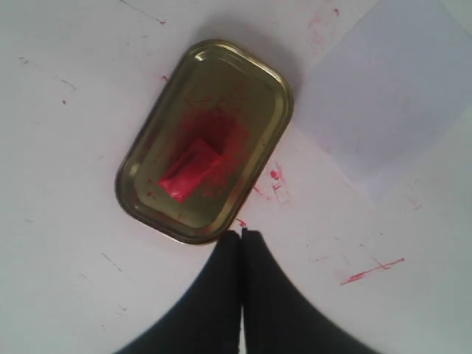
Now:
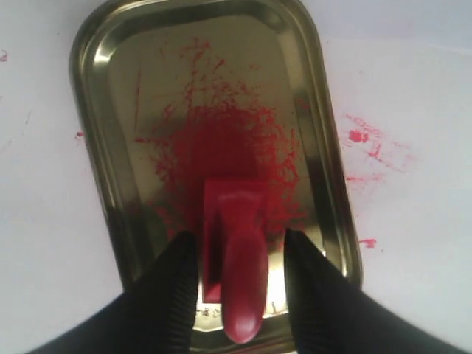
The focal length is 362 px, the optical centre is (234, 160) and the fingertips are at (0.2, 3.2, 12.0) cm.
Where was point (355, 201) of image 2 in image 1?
[250, 200]
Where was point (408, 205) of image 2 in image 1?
[271, 221]
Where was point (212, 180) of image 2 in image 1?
[202, 140]
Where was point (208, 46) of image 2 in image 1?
[244, 88]
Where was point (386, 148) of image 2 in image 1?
[281, 190]
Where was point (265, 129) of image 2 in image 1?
[239, 139]
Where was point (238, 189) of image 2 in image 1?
[209, 149]
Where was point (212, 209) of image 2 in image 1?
[193, 150]
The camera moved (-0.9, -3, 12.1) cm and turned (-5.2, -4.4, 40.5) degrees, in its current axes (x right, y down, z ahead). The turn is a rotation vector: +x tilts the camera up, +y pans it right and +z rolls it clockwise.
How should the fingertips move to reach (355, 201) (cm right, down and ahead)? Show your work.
In image 1: (250, 200)
Lens distortion: small
With the camera's turn undone = (250, 200) rotated by (5.2, 4.4, -40.5) degrees = (287, 140)
Parallax in x = 287 - 355 = -68 px
Pixels from centre = 287 - 234 = 53 px
Depth = (focal length * move right - pixels from centre * move ahead) / parallax = (362 * (-0.9) - 53 * 12.1) / (-68) = (-325.8 - 641.3) / (-68) = -967.1 / (-68) = 14.2 cm
Right of the camera = (x - centre x) * depth / focal length = (355 - 234) * 14.2 / 362 = 4.7 cm
Down from the camera = (y - centre y) * depth / focal length = (201 - 160) * 14.2 / 362 = 1.6 cm
From the fingertips = (right, down, depth) - fingertips = (4.7, 1.6, 14.2) - (0.2, 3.2, 12.0) = (4.5, -1.6, 2.2) cm
Between the fingers? no
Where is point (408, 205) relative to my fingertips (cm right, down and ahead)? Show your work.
In image 1: (271, 221)
Lens distortion: small
With the camera's turn undone = (271, 221) rotated by (5.2, 4.4, -40.5) degrees = (317, 143)
Parallax in x = 317 - 408 = -91 px
Pixels from centre = 317 - 234 = 83 px
Depth = (focal length * move right - pixels from centre * move ahead) / parallax = (362 * (-0.9) - 83 * 12.1) / (-91) = (-325.8 - 1004.3) / (-91) = -1330.1 / (-91) = 14.6 cm
Right of the camera = (x - centre x) * depth / focal length = (408 - 234) * 14.6 / 362 = 7.0 cm
Down from the camera = (y - centre y) * depth / focal length = (205 - 160) * 14.6 / 362 = 1.8 cm
From the fingertips = (right, down, depth) - fingertips = (7.0, 1.8, 14.6) - (0.2, 3.2, 12.0) = (6.8, -1.4, 2.6) cm
Between the fingers? no
